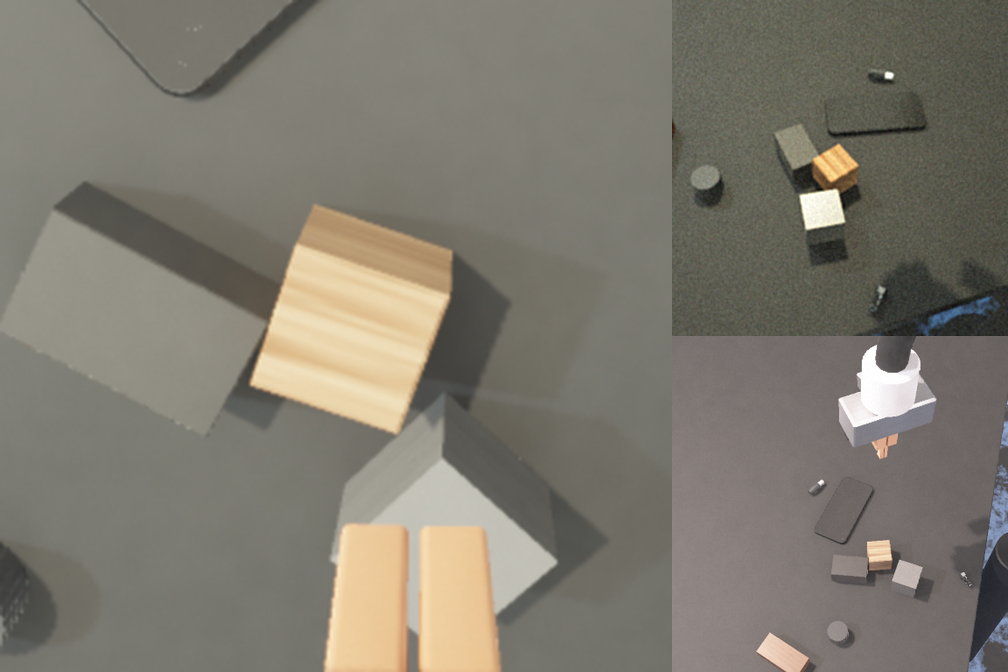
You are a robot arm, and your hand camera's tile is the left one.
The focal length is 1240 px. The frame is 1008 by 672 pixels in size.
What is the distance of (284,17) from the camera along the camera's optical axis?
34.2 cm

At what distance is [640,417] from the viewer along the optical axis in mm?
374

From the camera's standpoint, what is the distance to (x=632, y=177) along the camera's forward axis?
1.141ft

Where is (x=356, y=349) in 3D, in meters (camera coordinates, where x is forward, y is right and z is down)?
(0.329, 0.006, 0.003)

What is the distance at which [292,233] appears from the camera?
1.194 feet

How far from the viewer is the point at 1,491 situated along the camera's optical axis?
40.5 centimetres

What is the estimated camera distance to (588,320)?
0.36 metres

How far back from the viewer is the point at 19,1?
0.35 meters

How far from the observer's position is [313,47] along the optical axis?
0.34 meters

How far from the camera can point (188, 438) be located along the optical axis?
392 mm
